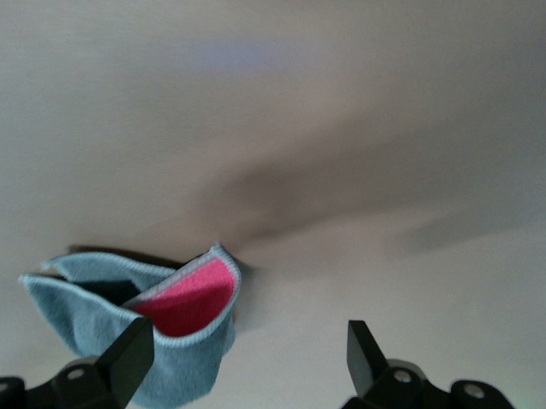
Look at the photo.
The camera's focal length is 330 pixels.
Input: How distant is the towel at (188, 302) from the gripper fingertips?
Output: 0.065 m
